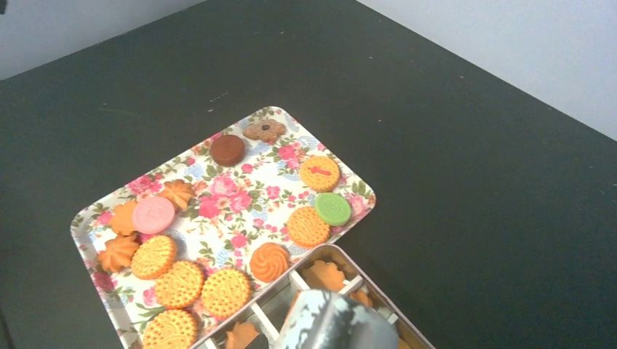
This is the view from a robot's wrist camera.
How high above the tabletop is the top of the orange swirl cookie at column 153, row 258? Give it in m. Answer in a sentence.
Measured up from the tabletop, the highest point of the orange swirl cookie at column 153, row 258 is at 0.025m.
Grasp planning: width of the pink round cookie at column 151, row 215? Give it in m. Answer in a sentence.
The span of the pink round cookie at column 151, row 215 from edge to edge is 0.045m.
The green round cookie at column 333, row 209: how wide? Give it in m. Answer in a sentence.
For the green round cookie at column 333, row 209, the width is 0.045m.
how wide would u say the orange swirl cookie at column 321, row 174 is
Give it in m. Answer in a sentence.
The span of the orange swirl cookie at column 321, row 174 from edge to edge is 0.048m.
